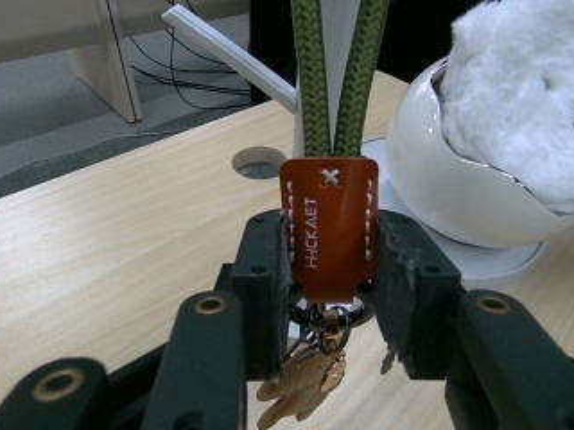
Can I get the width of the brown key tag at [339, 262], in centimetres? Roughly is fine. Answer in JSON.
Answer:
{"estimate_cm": 2}
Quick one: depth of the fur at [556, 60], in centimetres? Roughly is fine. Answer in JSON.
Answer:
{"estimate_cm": 21}
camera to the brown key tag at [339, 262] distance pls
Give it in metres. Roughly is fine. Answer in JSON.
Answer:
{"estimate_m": 0.09}
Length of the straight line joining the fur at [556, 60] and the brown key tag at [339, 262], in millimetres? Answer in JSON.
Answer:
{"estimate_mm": 202}
